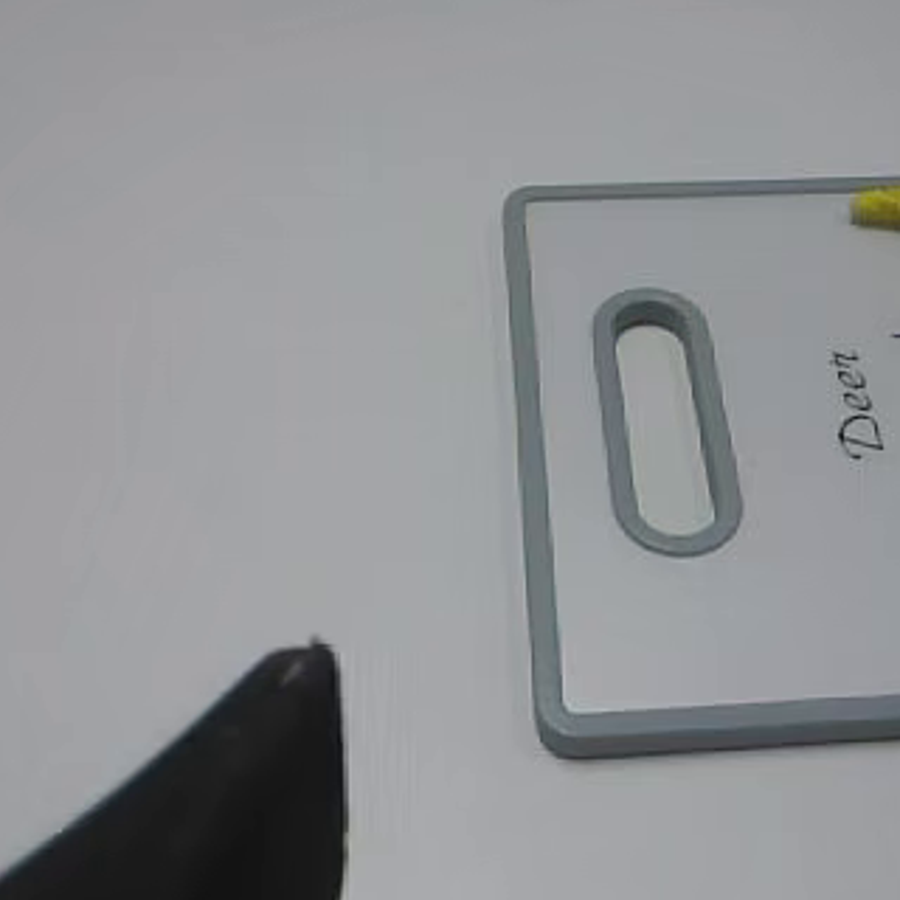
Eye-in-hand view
With respect to the gripper, is the slot handle @ (665, 420) located on the left or on the right?
=> It's right for the slot handle @ (665, 420).
From the jaws, how far left or right is the board @ (884, 653) (mm)?
=> 76 mm to the right or so.
After a 800 mm push forward along its pointing axis, is the end effector still shy of the slot handle @ (665, 420)?
=> No
Please estimate how far the board @ (884, 653) lies ahead of the gripper tips along its pointing axis. Give it in mm.
=> Roughly 242 mm ahead of the tips.
